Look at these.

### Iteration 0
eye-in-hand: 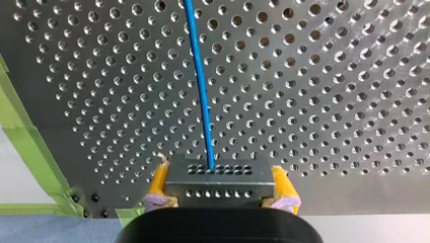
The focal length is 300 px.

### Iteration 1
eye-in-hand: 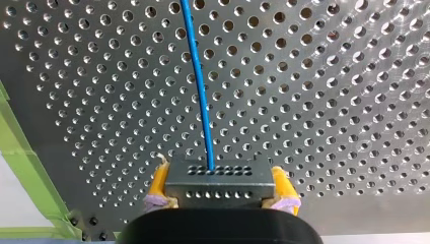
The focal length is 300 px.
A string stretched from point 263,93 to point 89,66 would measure sixteen centimetres.
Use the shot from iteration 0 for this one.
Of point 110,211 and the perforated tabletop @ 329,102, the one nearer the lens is the perforated tabletop @ 329,102.
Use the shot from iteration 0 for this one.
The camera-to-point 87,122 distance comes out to thirty-three centimetres.
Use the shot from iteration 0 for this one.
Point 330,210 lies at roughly thirty-six centimetres from the camera.
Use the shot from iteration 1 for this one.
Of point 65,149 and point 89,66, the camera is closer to point 89,66.
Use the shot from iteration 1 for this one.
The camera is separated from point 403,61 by twenty-five centimetres.
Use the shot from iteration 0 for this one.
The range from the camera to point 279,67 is twenty-seven centimetres.
